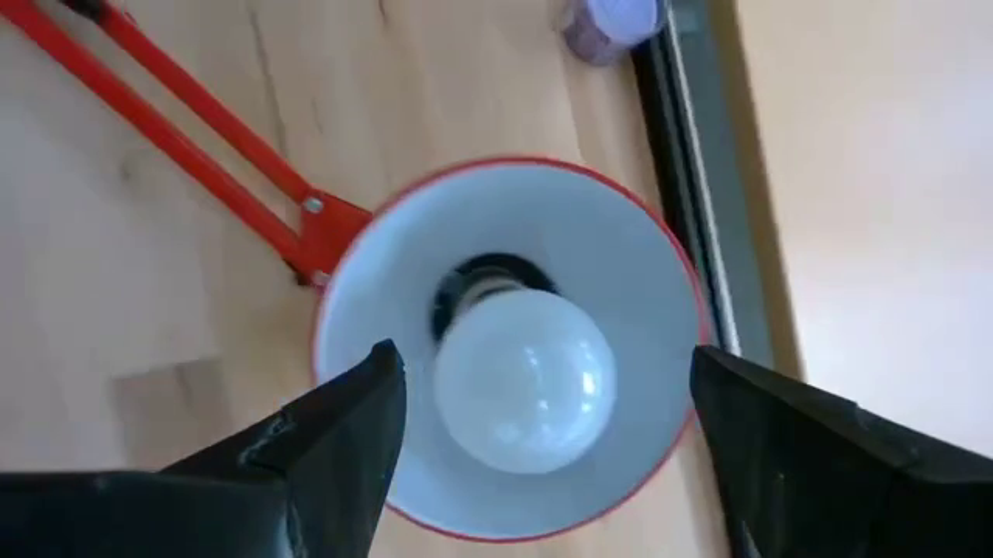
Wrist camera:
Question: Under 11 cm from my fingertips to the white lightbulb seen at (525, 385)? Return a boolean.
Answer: true

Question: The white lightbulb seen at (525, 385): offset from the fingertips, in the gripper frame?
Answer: 0.5 cm to the left / 2.7 cm down / 3.7 cm forward

